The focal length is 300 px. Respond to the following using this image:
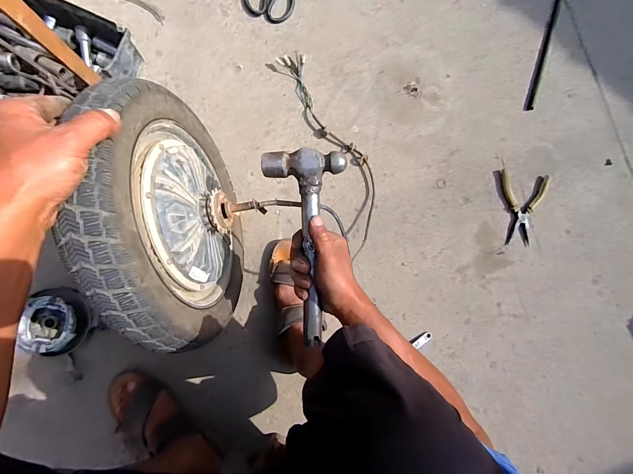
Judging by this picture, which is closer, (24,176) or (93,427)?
(24,176)

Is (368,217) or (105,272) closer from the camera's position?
(105,272)

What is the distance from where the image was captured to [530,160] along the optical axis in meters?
0.630

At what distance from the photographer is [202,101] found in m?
0.589

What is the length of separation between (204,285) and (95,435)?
0.419m

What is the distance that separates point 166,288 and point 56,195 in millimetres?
135

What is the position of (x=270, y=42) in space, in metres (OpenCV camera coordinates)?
(-0.092, -0.393, 0.605)

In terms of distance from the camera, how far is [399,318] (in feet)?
2.116

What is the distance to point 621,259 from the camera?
58.1 cm

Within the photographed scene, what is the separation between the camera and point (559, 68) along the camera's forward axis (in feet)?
2.051

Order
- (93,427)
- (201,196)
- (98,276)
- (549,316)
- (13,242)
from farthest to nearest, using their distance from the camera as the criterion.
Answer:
(549,316), (93,427), (201,196), (98,276), (13,242)

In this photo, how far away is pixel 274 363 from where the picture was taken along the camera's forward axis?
604mm

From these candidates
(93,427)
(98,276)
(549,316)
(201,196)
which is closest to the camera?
(98,276)

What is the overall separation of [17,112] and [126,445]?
0.608 m

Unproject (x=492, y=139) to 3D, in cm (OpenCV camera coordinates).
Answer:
(37.9, -21.1, 64.6)

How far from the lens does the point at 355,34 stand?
62.6cm

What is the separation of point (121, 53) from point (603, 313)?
3.427ft

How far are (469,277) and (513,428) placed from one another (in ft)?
1.168

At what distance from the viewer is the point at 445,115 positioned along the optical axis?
63.7 cm

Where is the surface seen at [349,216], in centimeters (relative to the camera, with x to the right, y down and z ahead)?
(7.0, -4.4, 63.6)

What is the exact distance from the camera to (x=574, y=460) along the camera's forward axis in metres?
0.671

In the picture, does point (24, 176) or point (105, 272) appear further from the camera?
point (105, 272)

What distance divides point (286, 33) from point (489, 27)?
43.6cm
